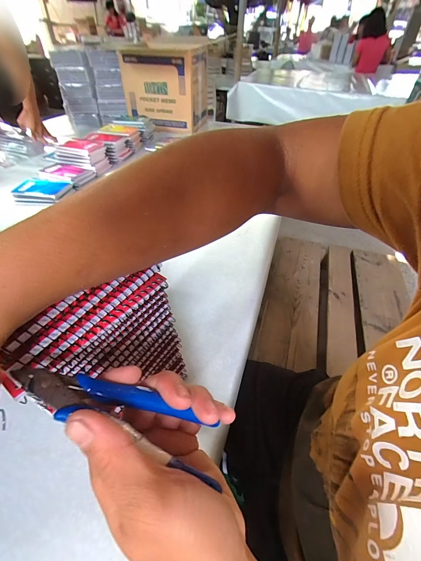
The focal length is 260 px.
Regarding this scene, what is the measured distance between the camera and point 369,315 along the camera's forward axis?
1.245 metres

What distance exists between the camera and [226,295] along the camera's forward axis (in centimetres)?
48.1

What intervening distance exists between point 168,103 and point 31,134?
0.541 metres

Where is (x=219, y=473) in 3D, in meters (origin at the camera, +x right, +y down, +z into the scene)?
(0.006, 0.125, 0.171)

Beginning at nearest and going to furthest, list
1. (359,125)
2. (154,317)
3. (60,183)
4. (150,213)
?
1. (150,213)
2. (359,125)
3. (154,317)
4. (60,183)

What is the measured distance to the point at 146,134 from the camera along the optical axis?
1081 millimetres

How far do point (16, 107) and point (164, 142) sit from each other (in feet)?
2.175

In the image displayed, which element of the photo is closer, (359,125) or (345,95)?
(359,125)

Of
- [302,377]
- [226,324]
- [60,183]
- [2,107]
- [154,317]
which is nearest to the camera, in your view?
[154,317]

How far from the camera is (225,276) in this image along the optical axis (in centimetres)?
51.2

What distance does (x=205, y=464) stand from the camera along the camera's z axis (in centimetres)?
17.3

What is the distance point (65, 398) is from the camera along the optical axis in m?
0.141

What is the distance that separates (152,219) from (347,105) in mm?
2829

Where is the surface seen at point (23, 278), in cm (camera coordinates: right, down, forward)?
(-7.2, -0.1, 10.1)

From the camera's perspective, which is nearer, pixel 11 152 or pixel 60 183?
pixel 60 183

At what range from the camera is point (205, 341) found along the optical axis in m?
0.418

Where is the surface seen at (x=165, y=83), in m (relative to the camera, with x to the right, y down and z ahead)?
(-0.179, -0.790, 1.061)

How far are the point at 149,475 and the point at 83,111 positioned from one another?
1.518m

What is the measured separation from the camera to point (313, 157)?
0.581ft

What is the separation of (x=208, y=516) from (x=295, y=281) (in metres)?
1.383

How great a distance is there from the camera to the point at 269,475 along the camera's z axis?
38.9 centimetres

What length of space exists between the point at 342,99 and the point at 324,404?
2.607 meters

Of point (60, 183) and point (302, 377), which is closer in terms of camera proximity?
point (302, 377)
